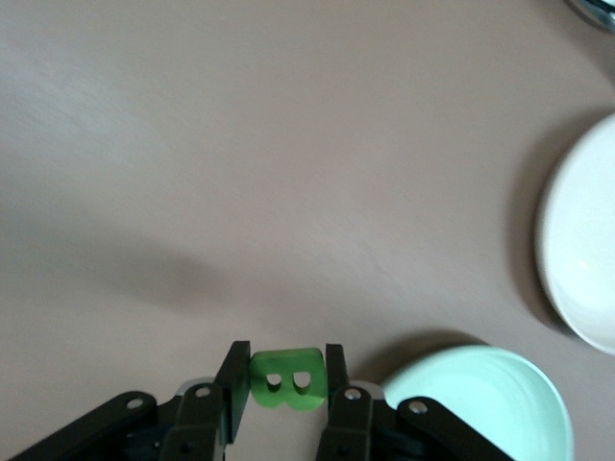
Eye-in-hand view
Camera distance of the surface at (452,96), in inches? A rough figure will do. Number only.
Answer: 11
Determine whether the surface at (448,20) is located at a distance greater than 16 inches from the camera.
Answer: No
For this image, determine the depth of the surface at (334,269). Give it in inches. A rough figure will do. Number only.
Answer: 10
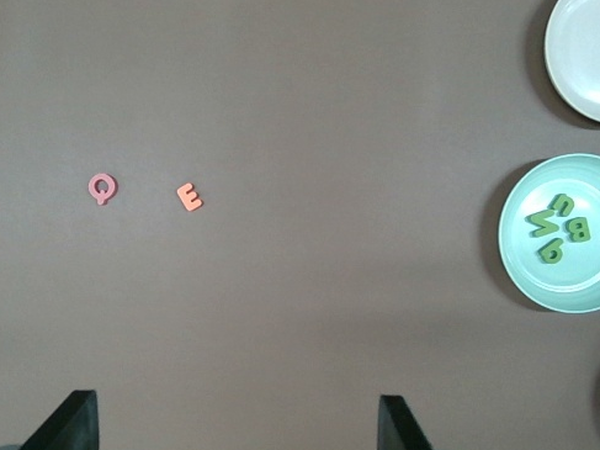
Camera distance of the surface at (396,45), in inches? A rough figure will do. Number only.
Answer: 24
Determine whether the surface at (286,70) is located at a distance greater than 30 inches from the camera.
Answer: No
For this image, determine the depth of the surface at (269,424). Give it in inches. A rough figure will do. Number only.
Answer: 24
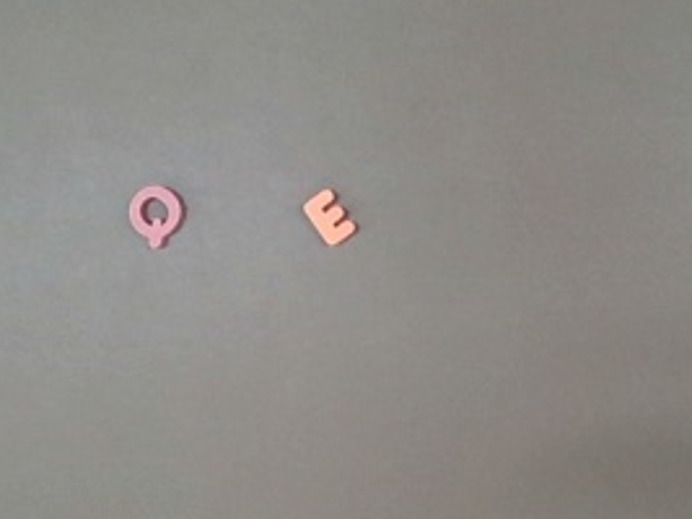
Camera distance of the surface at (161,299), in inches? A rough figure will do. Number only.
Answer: 26
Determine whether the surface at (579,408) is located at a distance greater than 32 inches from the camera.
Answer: No
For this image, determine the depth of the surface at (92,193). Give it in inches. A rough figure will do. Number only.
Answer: 26
